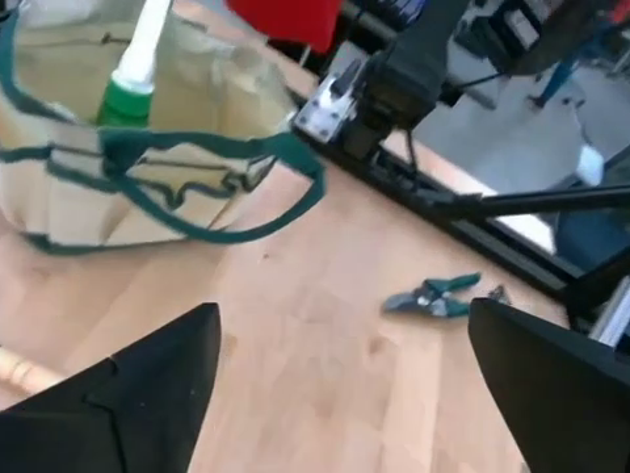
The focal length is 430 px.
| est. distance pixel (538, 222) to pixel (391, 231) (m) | 0.328 |
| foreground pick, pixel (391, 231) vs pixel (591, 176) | pixel (391, 231) |
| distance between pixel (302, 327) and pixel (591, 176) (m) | 1.484 |
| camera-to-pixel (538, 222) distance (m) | 0.696 |
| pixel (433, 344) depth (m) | 0.428 |
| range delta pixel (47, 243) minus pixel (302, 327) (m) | -0.070 |
